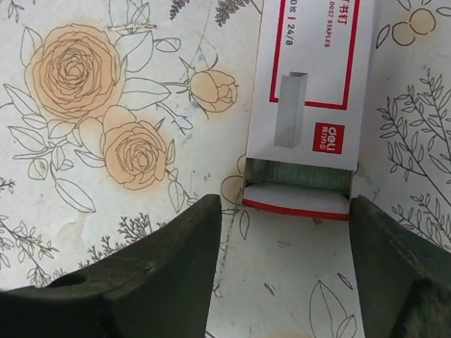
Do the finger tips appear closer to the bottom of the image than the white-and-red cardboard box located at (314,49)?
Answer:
Yes
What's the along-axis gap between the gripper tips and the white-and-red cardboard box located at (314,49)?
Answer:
3.7cm
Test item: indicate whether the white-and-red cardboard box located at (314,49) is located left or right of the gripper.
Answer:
Right
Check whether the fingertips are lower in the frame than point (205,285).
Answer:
No
